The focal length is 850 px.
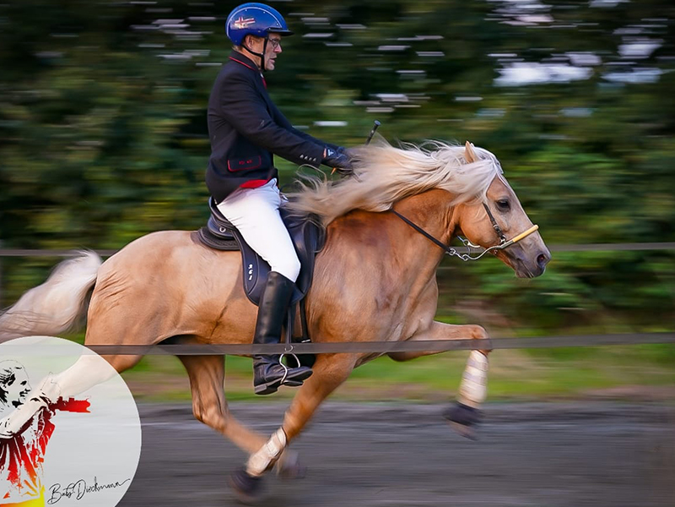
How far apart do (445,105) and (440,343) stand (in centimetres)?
464

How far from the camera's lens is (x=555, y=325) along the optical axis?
7.26 m

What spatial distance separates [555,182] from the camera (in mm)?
7383

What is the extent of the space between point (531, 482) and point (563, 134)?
13.2ft

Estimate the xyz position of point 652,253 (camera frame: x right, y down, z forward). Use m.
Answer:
(2.68, 0.00, 7.22)

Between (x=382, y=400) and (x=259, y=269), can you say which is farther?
(x=382, y=400)

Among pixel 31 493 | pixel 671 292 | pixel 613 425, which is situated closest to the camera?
pixel 31 493

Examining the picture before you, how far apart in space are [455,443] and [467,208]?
1697 millimetres

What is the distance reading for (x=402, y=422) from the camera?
5623mm

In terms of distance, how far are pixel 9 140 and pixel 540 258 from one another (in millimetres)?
5399

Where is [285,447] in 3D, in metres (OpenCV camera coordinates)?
(-0.25, 0.94, 4.15)

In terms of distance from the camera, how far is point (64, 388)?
12.8ft

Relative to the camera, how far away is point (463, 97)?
7761 mm

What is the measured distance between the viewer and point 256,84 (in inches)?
162

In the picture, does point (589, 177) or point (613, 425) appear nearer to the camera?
point (613, 425)

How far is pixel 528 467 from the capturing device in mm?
4668

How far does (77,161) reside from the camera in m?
7.55

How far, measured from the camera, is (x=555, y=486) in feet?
14.3

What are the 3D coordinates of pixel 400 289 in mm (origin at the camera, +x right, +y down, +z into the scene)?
(307, 175, 4159)

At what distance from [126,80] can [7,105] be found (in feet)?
3.67

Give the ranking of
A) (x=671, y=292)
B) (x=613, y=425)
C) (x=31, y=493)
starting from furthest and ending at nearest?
1. (x=671, y=292)
2. (x=613, y=425)
3. (x=31, y=493)

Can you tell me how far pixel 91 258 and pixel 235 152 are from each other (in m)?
0.95

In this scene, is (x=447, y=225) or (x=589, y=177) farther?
(x=589, y=177)
